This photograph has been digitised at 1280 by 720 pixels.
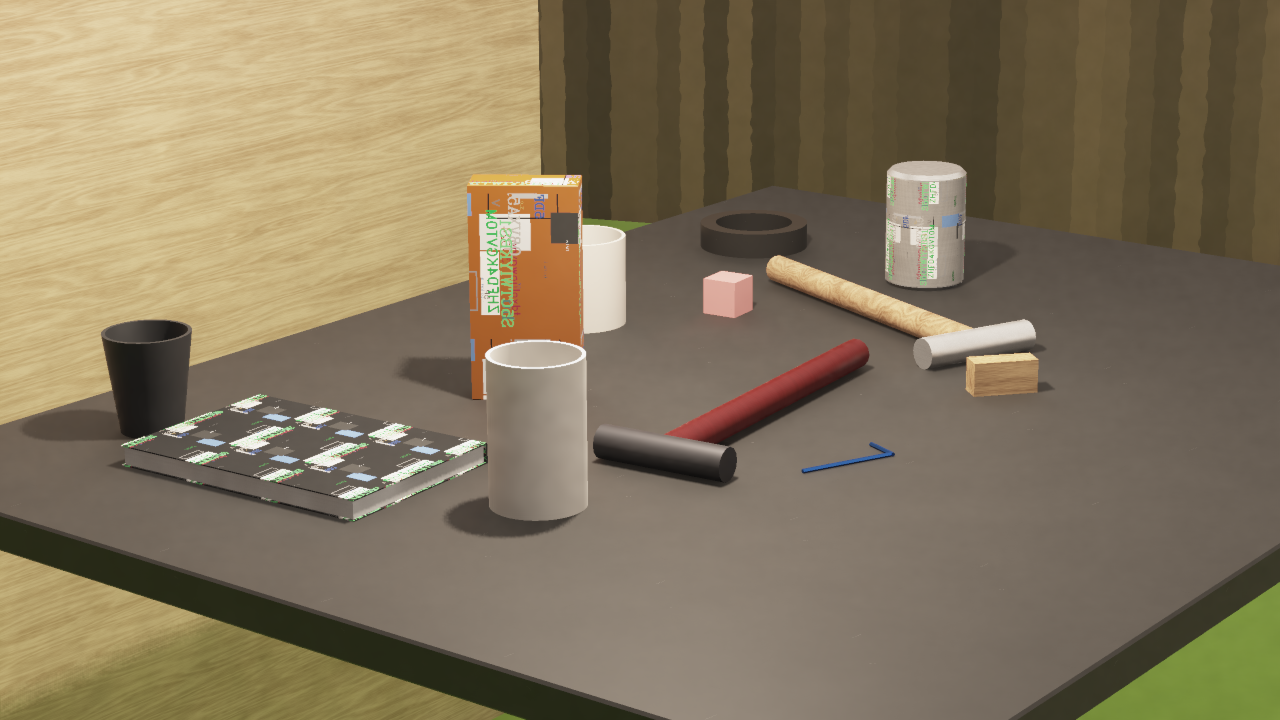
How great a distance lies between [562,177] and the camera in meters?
2.145

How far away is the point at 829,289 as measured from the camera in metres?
2.432

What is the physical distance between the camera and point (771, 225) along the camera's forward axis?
8.839ft

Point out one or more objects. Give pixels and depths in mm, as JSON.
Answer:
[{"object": "hammer", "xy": [725, 420], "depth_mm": 2049}, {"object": "book", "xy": [306, 456], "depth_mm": 1984}]

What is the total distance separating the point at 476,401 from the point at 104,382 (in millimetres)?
629

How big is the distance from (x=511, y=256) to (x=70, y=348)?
661 millimetres

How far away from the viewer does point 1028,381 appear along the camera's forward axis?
7.144 ft

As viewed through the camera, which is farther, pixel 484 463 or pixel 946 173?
pixel 946 173

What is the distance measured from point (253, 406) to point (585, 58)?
363.7 cm

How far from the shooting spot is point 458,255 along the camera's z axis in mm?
3051

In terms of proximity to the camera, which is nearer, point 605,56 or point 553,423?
point 553,423

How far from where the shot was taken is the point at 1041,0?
17.449 feet

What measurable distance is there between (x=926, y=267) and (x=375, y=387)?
56.8cm

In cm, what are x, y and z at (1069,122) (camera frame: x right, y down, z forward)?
(86.3, -47.7, 536.6)

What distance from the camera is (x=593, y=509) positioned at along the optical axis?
1916mm

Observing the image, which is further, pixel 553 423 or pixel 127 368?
pixel 127 368

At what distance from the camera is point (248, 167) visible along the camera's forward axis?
276.2 centimetres

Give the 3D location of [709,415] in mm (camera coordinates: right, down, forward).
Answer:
(53, 42, 2044)
